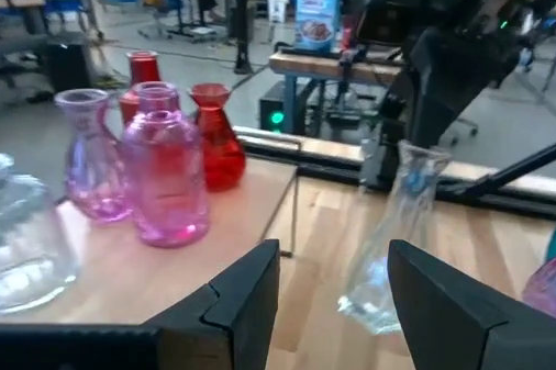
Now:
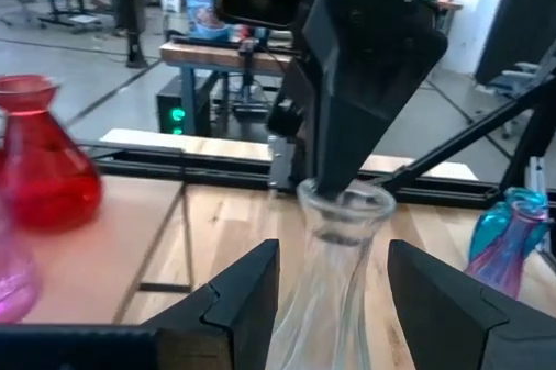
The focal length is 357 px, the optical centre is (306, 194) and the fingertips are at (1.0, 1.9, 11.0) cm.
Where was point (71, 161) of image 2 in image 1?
[230, 145]
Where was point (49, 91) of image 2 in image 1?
[226, 95]
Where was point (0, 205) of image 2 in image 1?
[199, 167]
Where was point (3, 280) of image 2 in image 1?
[195, 213]
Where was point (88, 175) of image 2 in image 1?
[238, 156]
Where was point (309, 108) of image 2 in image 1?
[409, 101]
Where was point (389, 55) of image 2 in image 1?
[466, 68]
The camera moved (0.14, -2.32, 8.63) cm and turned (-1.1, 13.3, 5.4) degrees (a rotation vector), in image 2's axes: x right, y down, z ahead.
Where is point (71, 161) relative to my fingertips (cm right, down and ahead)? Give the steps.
Match in image 1: (230, 145)
Lens distortion: small
Corrected for the turn = (230, 145) rotated by (1.1, -13.3, -5.4) degrees = (132, 146)
Shift in x = 132 - 71 = 61 px
Pixels from centre = 132 - 306 = -174 px
Depth = (focal length * move right - pixels from centre * move ahead) / shift = (357 * 0.14 - (-174) * 8.63) / 61 = (49.98 - (-1501.62)) / 61 = 1551.6 / 61 = 25.4 cm
Right of the camera ≈ -16.9 cm
Down from the camera ≈ -2.3 cm
From the fingertips = (right, down, depth) - fingertips = (-16.9, -2.3, 25.4) - (1.0, 1.9, 11.0) = (-17.9, -4.2, 14.4) cm
Is that point where the fingertips would close? no
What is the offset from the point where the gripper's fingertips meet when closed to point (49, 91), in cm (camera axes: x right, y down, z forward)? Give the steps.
Match in image 1: (226, 95)
Lens distortion: small
Corrected for the turn = (226, 95) rotated by (1.1, -13.3, -5.4) degrees = (121, 91)
Shift in x = 121 - 49 = 72 px
Pixels from centre = 121 - 306 = -185 px
Depth = (focal length * move right - pixels from centre * move ahead) / shift = (357 * 0.14 - (-185) * 8.63) / 72 = (49.98 - (-1596.55)) / 72 = 1646.53 / 72 = 22.9 cm
Right of the camera ≈ -16.7 cm
Down from the camera ≈ -6.7 cm
From the fingertips = (right, down, depth) - fingertips = (-16.7, -6.7, 22.9) - (1.0, 1.9, 11.0) = (-17.7, -8.6, 11.9) cm
Is that point where the fingertips would close? no
